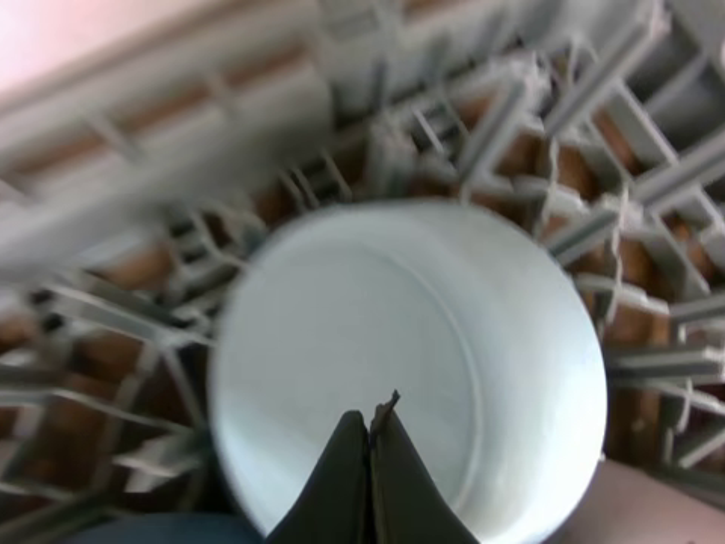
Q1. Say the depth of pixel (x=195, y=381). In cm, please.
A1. approximately 21.0 cm

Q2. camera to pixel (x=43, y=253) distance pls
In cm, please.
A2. approximately 19.8 cm

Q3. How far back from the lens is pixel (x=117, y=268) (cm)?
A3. approximately 22.8 cm

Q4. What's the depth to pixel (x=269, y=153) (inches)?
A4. approximately 8.5 in

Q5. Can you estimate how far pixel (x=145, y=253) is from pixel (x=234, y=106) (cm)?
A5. approximately 8.7 cm

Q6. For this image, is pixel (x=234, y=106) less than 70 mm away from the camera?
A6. no

